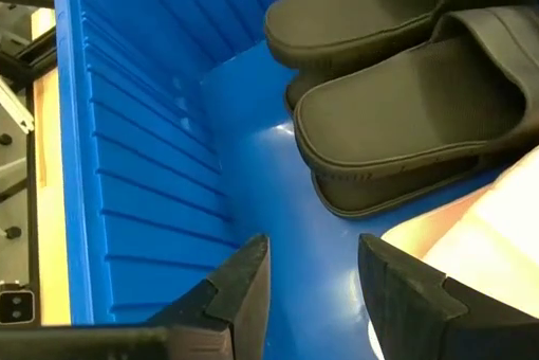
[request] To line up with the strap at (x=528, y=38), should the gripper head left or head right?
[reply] right
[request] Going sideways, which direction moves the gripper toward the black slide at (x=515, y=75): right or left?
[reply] right
